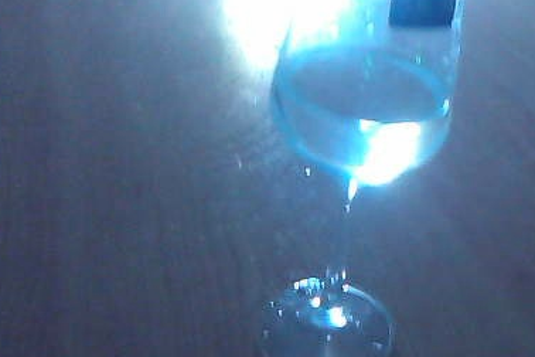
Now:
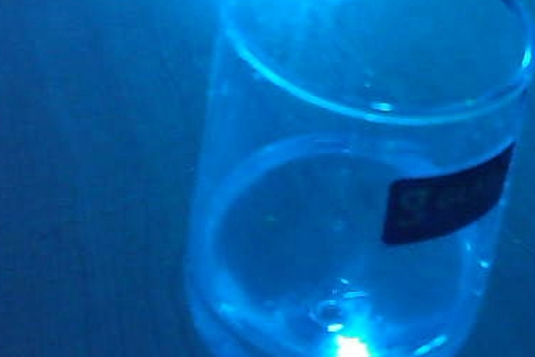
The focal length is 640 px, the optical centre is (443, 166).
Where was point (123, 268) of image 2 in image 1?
[190, 208]
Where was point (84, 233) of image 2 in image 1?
[161, 185]
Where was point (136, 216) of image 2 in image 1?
[200, 178]
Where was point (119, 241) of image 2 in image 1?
[187, 192]
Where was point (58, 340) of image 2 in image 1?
[141, 245]
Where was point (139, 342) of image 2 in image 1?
[201, 251]
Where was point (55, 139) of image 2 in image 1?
[141, 129]
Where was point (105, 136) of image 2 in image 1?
[178, 130]
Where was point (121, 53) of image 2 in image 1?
[190, 81]
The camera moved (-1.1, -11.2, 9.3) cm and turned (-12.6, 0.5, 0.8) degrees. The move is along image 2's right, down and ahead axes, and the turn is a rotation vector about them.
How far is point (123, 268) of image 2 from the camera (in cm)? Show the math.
Match in image 1: (190, 208)
Lens distortion: small
With the camera's turn undone = (190, 208) rotated by (12.6, -0.5, -0.8) degrees = (181, 70)
Shift in y = 70 - 268 = -198 px
Pixels from centre = 70 - 166 = -96 px
Depth = (focal length * move down - pixels from centre * move ahead) / shift = (640 * (-11.2) - (-96) * 9.3) / (-198) = (-7168 - (-892.8)) / (-198) = -6275.2 / (-198) = 31.7 cm
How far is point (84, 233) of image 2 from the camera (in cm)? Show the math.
Match in image 1: (161, 185)
Lens distortion: small
With the camera's turn undone = (161, 185) rotated by (12.6, -0.5, -0.8) degrees = (149, 47)
Shift in y = 47 - 233 = -186 px
Pixels from centre = 47 - 166 = -119 px
Depth = (focal length * move down - pixels from centre * move ahead) / shift = (640 * (-11.2) - (-119) * 9.3) / (-186) = (-7168 - (-1106.7)) / (-186) = -6061.3 / (-186) = 32.6 cm
